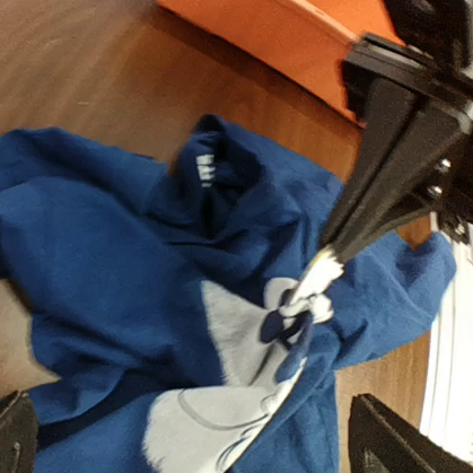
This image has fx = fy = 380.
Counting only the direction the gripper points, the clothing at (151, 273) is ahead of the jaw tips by 0.12 meters.
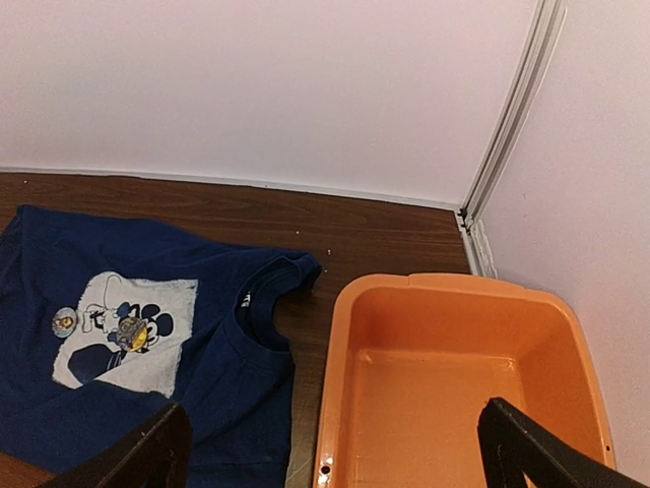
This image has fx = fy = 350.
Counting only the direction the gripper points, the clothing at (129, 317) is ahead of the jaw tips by 0.24 meters.
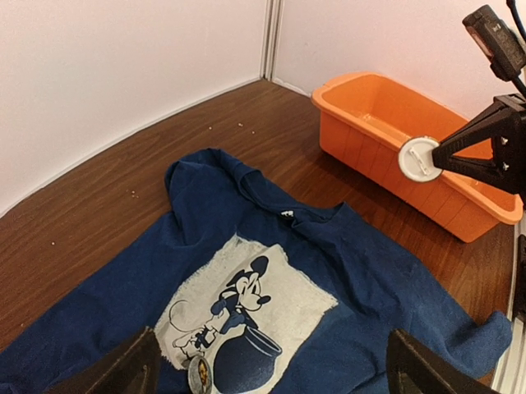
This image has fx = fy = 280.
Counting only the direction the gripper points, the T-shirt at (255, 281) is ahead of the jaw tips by 0.17 meters.
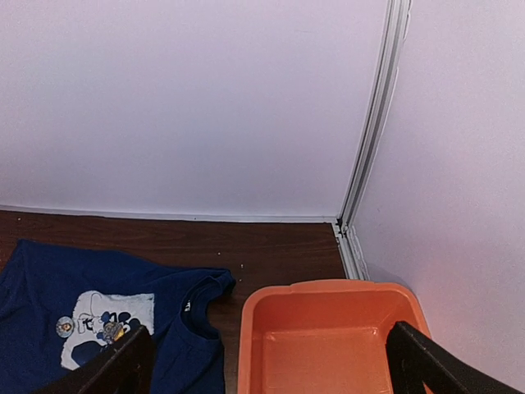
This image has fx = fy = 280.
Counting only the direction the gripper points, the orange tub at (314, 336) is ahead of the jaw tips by 0.24 meters.
